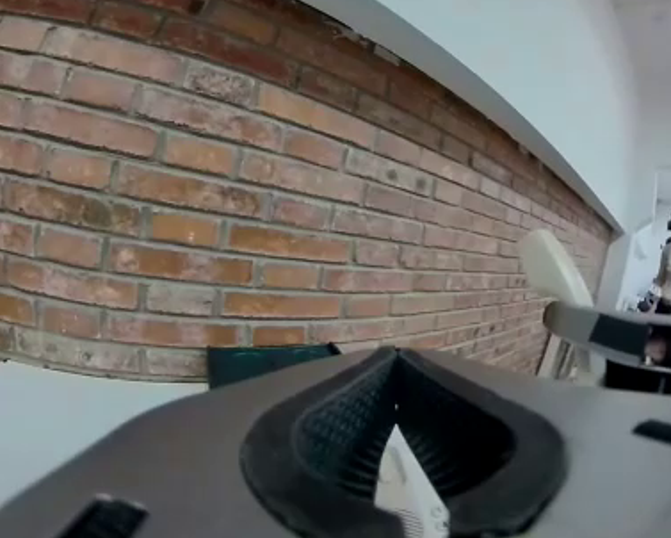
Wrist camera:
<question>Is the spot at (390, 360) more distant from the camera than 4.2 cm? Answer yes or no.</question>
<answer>yes</answer>
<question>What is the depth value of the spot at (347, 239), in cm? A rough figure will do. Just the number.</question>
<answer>54</answer>
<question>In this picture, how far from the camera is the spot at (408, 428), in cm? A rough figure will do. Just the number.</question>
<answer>10</answer>
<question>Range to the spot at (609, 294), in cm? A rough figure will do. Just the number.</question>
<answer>170</answer>
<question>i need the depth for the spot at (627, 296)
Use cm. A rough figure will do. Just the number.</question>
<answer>178</answer>
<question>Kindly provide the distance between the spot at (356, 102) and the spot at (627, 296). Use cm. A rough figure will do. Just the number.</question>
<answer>323</answer>
